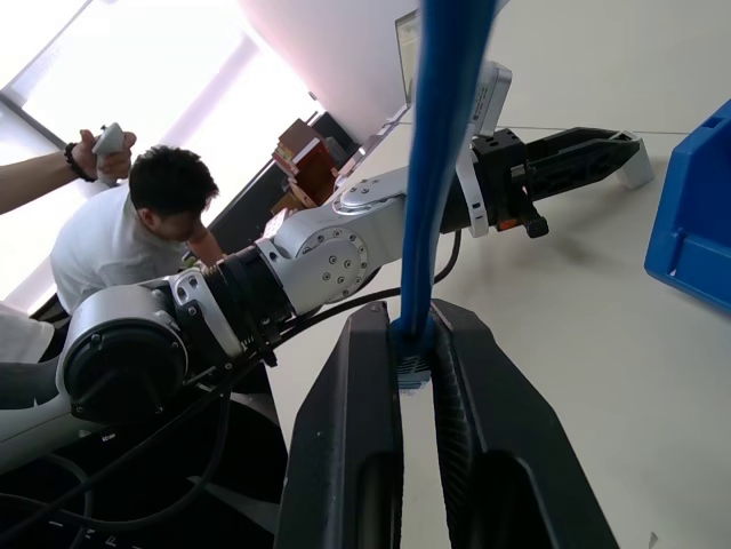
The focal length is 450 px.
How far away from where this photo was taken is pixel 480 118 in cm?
26.9

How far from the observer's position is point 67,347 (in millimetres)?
241

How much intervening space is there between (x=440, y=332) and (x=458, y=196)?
0.737 ft

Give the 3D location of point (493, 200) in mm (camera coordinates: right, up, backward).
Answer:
(86, 48, -292)

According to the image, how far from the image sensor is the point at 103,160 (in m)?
0.96

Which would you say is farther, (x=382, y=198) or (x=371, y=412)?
(x=382, y=198)

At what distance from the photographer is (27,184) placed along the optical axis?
952 millimetres

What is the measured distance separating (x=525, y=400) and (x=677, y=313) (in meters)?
0.22

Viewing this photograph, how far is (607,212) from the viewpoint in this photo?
309 millimetres

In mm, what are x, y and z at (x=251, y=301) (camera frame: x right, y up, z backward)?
(-68, -17, -281)

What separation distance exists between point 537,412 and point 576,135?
287 millimetres

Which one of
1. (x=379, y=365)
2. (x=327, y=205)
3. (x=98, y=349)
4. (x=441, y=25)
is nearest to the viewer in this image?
(x=441, y=25)

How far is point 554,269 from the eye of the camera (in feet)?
1.02

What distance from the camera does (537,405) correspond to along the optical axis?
64 millimetres

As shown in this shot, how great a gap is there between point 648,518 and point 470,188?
0.19 m

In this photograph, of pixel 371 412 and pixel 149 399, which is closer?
pixel 371 412

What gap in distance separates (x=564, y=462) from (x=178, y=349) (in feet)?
0.79

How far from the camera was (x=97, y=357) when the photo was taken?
0.772 feet

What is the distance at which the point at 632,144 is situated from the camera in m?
0.28

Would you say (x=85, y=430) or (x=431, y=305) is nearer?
(x=431, y=305)

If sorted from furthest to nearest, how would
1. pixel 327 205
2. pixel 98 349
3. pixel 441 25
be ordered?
pixel 327 205, pixel 98 349, pixel 441 25

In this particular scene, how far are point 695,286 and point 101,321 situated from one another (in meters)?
0.29

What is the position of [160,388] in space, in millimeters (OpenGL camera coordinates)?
(-115, -65, -257)
